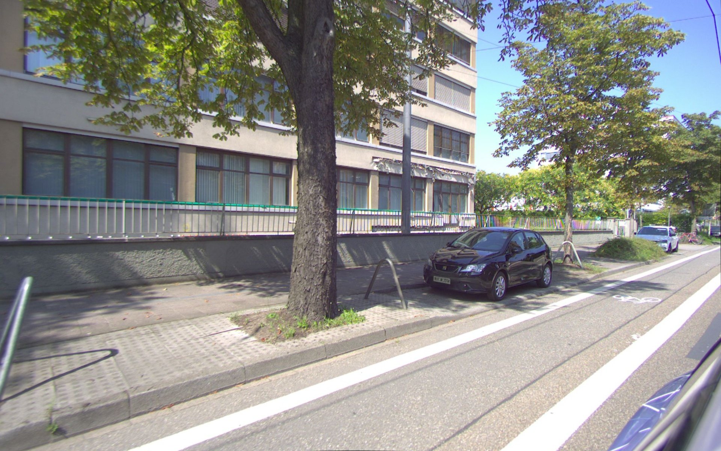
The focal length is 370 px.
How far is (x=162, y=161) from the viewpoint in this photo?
53.9 feet

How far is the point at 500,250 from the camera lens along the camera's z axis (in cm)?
782

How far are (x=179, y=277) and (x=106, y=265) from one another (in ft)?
4.42

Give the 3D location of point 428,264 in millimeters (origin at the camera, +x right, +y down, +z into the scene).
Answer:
(1561, 887, 7988)

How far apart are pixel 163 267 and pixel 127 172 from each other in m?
10.0

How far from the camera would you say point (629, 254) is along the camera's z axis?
52.3 feet

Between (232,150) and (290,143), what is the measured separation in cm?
331

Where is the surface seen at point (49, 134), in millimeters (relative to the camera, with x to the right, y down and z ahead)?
(-11390, -3093, 13845)

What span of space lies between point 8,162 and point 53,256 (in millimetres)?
9484

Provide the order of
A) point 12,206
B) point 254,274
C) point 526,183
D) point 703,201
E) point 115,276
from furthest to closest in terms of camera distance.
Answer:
point 526,183 > point 703,201 > point 12,206 > point 254,274 > point 115,276

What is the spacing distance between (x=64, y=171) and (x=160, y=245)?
960 cm

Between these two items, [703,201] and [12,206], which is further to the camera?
[703,201]

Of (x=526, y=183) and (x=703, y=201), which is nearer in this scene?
(x=703, y=201)

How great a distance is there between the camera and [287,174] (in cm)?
2029

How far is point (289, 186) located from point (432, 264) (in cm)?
1361

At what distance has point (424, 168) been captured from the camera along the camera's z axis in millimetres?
27587

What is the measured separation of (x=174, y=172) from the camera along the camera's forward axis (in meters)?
16.7

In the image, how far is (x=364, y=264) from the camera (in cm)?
1151

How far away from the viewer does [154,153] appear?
16228 mm

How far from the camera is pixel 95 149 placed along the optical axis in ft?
48.8

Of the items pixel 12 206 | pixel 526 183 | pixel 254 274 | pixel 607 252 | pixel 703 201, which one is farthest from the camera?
pixel 526 183

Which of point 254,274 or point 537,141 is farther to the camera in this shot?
point 537,141

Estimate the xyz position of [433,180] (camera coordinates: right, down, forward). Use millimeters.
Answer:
(5894, -2949, 28039)
